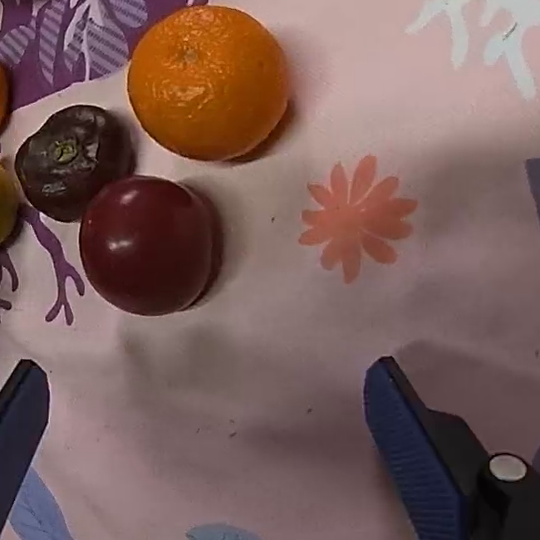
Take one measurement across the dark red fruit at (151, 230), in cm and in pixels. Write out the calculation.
Real size ≈ 3.9 cm
Endpoints: (145, 315), (156, 177)
Size in pixels = √((156 - 145)² + (315 - 177)²) = 138 px
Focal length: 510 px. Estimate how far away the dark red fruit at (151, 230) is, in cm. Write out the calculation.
Distance = focal length × real size / size in pixels = 510 × 3.9 / 138 = 14.4 cm
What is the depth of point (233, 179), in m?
0.157
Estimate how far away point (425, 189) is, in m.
0.128
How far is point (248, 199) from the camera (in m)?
0.153
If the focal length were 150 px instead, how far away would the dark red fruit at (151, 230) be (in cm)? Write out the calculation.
Distance = focal length × real size / size in pixels = 150 × 3.9 / 138 = 4.2 cm
